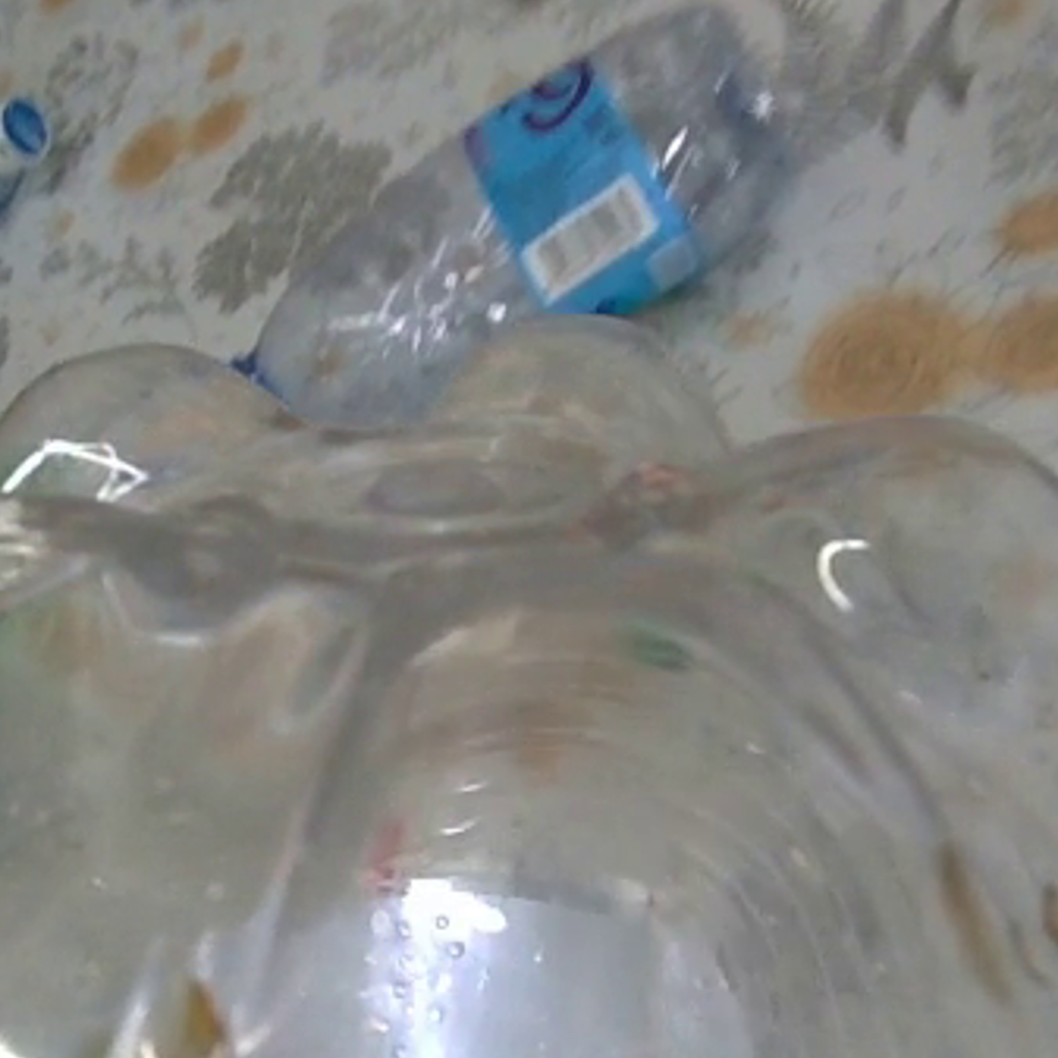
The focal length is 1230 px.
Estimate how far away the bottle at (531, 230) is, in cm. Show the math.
True span ≈ 17.4 cm
Edges: (272, 387), (766, 88)
Span in the image = √((766 - 272)² + (387 - 88)²) = 577 px
Depth = focal length · true span / span in the image = 1230 · 17.4 / 577 = 37.1 cm
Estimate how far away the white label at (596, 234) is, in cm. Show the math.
True span ≈ 3.7 cm
Edges: (533, 277), (646, 202)
Span in the image = √((646 - 533)² + (277 - 202)²) = 136 px
Depth = focal length · true span / span in the image = 1230 · 3.7 / 136 = 33.5 cm
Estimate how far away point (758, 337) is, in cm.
36.1
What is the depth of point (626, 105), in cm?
35.0
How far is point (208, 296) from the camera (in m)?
0.50
